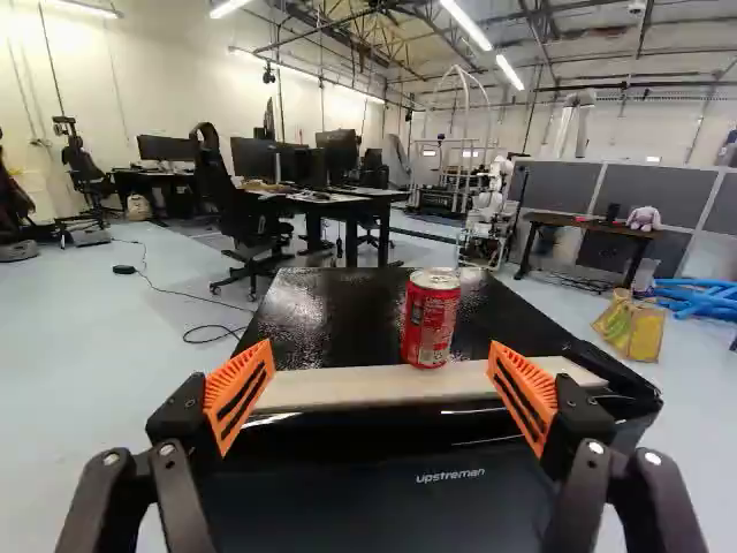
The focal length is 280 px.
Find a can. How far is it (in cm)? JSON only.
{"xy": [430, 322], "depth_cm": 28.9}
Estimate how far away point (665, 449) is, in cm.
113.7
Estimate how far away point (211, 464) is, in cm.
11.9
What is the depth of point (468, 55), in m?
6.439
